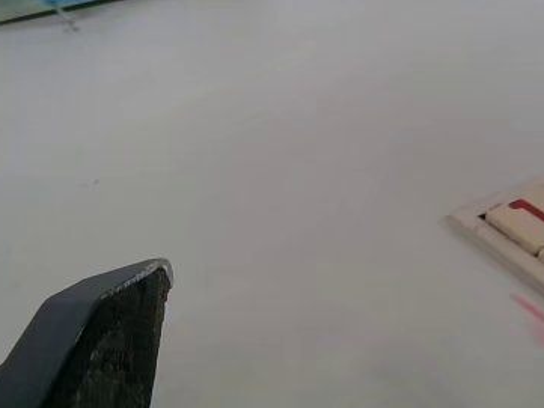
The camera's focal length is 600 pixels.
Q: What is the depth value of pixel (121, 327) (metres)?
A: Estimated at 0.080 metres.
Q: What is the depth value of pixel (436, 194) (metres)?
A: Estimated at 0.238 metres.
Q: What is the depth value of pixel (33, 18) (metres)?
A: Estimated at 0.418 metres.
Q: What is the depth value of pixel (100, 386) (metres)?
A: Estimated at 0.072 metres.
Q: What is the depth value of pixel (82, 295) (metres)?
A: Estimated at 0.076 metres.
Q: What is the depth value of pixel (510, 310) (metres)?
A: Estimated at 0.185 metres.
